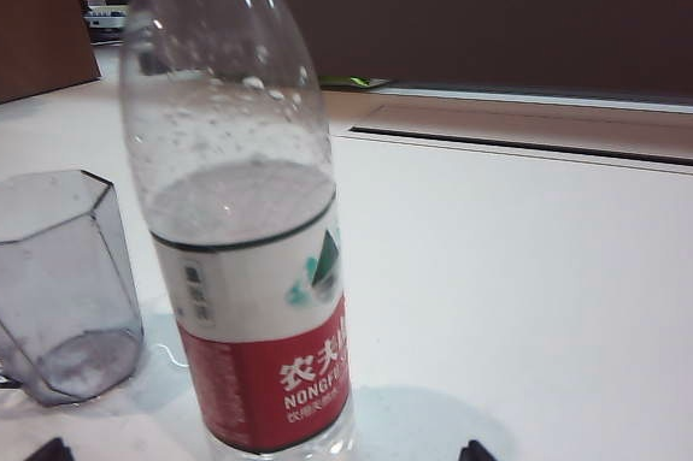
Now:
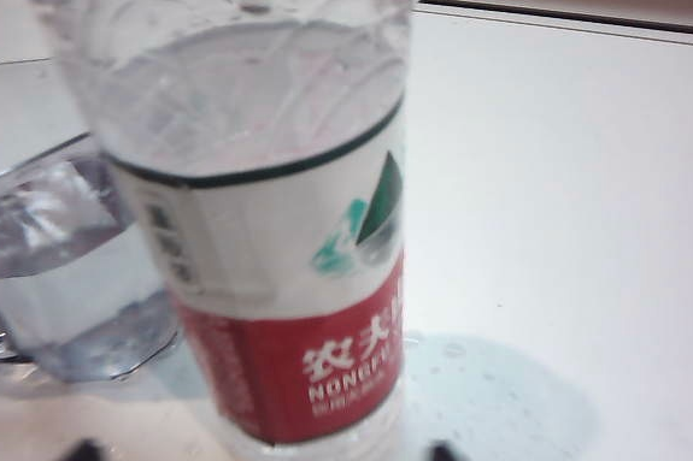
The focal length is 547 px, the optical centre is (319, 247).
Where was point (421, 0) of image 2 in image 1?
[351, 129]
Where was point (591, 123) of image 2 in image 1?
[466, 217]
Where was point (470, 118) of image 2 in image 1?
[378, 215]
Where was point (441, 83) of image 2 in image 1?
[360, 190]
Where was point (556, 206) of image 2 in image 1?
[431, 275]
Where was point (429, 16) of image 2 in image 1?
[358, 141]
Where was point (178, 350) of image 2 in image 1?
[136, 383]
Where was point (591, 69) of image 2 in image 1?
[473, 179]
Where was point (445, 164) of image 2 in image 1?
[354, 248]
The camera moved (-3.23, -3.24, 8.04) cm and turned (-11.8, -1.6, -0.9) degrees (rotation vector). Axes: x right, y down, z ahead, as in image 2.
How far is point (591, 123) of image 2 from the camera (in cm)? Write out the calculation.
Same point in image 1: (466, 217)
Lens distortion: small
With the camera's turn undone = (466, 217) rotated by (11.8, 1.6, 0.9) degrees = (489, 103)
Disparity in x = 489 - 591 = -102 px
Pixels from centre = 489 - 319 = 170 px
Depth = (focal length * move right - pixels from centre * move ahead) / disparity = (547 * (-3.23) - 170 * 8.04) / (-102) = (-1766.81 - 1366.8) / (-102) = -3133.61 / (-102) = 30.7 cm
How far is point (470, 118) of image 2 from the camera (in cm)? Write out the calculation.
Same point in image 1: (378, 215)
Lens distortion: small
With the camera's turn undone = (378, 215) rotated by (11.8, 1.6, 0.9) degrees = (397, 100)
Disparity in x = 397 - 470 = -73 px
Pixels from centre = 397 - 319 = 78 px
Depth = (focal length * move right - pixels from centre * move ahead) / disparity = (547 * (-3.23) - 78 * 8.04) / (-73) = (-1766.81 - 627.12) / (-73) = -2393.93 / (-73) = 32.8 cm
